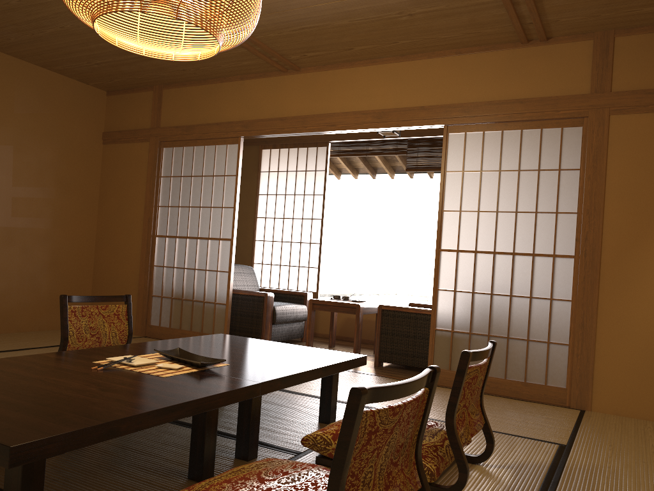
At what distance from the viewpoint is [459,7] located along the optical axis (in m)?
3.57

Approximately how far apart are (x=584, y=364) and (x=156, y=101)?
14.8ft

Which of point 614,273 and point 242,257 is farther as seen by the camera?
point 242,257

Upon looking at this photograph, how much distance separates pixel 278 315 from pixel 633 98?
344 cm

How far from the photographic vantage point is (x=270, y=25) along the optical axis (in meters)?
4.04

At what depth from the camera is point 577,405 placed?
12.2ft

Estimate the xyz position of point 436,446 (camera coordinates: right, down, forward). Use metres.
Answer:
(0.44, 0.75, 2.26)

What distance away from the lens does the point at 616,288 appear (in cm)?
365

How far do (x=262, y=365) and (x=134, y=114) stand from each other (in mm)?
4161

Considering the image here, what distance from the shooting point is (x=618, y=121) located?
145 inches

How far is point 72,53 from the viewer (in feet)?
16.1

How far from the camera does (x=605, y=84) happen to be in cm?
373

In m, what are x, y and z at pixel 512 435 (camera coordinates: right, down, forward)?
(0.98, 0.94, 2.98)

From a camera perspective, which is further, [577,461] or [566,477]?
[577,461]

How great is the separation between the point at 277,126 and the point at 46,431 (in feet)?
12.7

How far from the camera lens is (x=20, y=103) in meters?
5.18

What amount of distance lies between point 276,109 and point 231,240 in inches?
48.4

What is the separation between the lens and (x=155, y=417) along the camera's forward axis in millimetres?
1687

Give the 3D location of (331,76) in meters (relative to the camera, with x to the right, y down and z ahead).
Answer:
(0.03, -1.50, 4.73)

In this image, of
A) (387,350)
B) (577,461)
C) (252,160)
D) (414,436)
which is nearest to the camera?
(414,436)

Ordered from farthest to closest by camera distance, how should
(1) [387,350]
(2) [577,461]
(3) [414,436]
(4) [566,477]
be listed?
(1) [387,350], (2) [577,461], (4) [566,477], (3) [414,436]

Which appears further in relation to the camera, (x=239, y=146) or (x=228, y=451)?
(x=239, y=146)

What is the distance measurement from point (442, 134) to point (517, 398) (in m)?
3.06
